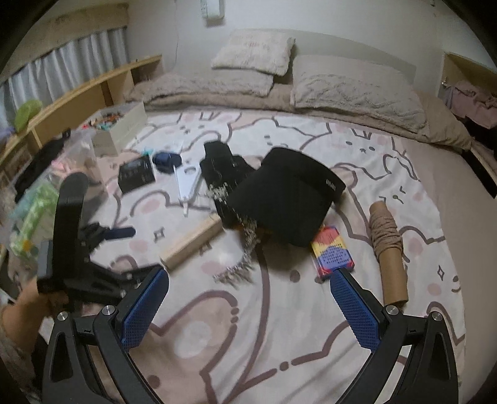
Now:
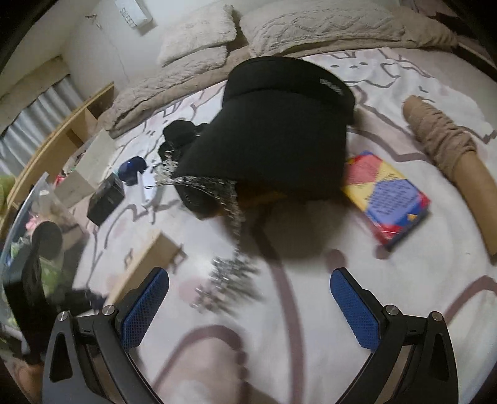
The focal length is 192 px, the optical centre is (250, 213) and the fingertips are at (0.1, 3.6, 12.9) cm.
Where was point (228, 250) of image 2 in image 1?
[239, 252]
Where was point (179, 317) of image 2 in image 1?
[201, 282]
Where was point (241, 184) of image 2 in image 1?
[259, 223]
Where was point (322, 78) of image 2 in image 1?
[328, 178]
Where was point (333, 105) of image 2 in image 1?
[326, 196]
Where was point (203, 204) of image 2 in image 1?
[231, 220]
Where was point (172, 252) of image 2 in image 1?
[202, 242]
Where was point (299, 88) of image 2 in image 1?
[311, 182]
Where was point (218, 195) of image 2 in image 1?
[242, 220]
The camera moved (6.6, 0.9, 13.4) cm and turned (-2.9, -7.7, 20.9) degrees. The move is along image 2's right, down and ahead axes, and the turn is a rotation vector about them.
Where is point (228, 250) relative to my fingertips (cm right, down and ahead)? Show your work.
In image 1: (239, 252)
Lens distortion: small
Without the rotation = (239, 252) rotated by (2.9, 7.7, -20.9) degrees = (277, 239)
Shift in x = 277 - 228 = 49 px
Pixels from centre = 277 - 250 = 27 px
Depth = (focal length * move right - pixels from centre * move ahead) / shift = (192 * 6.6 - 27 * 13.4) / 49 = (1267.2 - 361.8) / 49 = 905.4 / 49 = 18.5 cm
Right of the camera ≈ -2.2 cm
Down from the camera ≈ 3.7 cm
From the fingertips = (right, down, depth) - fingertips = (-2.2, 3.7, 18.5) - (0.1, 3.6, 12.9) = (-2.3, 0.1, 5.6) cm
Between the fingers? no
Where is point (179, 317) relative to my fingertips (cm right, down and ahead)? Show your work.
In image 1: (201, 282)
Lens distortion: too large to triangulate
Estimated depth ≈ 15.2 cm
Right of the camera ≈ -6.7 cm
Down from the camera ≈ 9.8 cm
From the fingertips = (right, down, depth) - fingertips = (-6.7, 9.8, 15.2) - (0.1, 3.6, 12.9) = (-6.8, 6.2, 2.3) cm
Between the fingers? no
